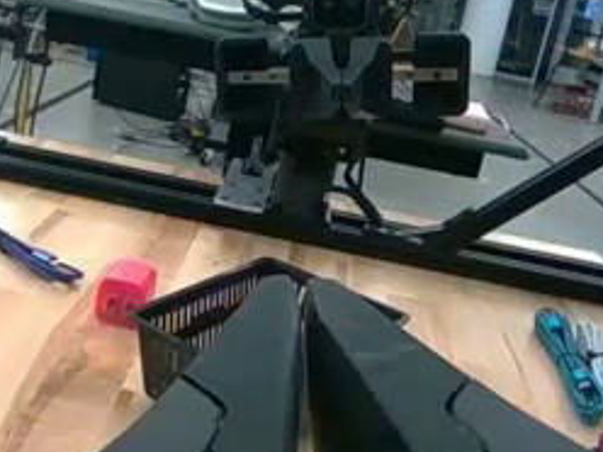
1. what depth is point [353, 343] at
8.5 cm
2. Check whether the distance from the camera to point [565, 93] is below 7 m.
yep
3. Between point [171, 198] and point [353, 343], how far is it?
65.5 cm
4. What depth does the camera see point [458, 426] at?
6.7 cm
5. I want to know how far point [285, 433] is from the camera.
6.5 cm
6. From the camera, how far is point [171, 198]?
72.6 cm
